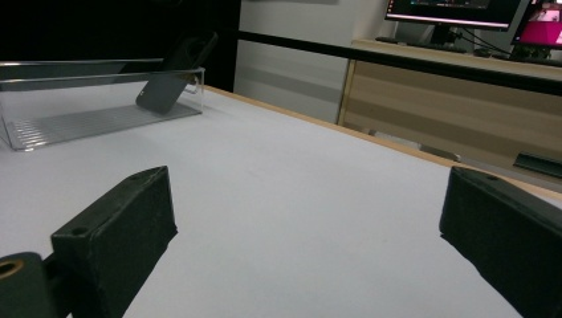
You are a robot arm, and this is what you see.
Estimate depth: the spot seen at [168, 82].
16.5 inches.

Can you estimate how far the spot seen at [168, 82] is from the tray seen at [66, 122]?
5.5 inches.

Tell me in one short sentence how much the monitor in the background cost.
I can't tell the monitor's price from the photo.

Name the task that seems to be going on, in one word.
Grasping

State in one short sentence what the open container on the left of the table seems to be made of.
It seems to be made of clear plastic.

